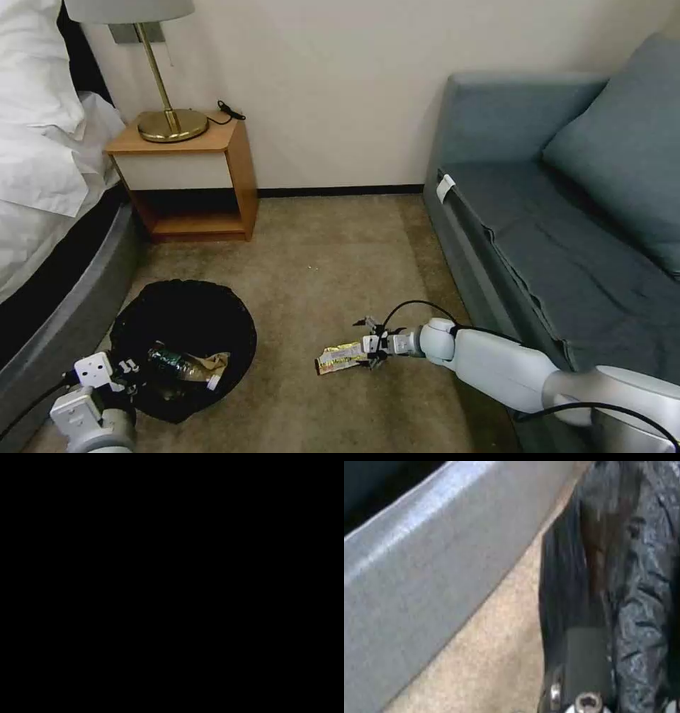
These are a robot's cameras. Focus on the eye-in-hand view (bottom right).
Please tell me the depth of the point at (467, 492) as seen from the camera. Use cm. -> About 51.7cm.
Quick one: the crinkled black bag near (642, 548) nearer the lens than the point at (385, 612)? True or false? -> True.
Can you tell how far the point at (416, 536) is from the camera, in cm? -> About 47.9cm.
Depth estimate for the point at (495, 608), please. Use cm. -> About 62.4cm.
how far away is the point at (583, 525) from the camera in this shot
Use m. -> About 0.147m.
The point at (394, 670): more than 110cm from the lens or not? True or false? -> False.
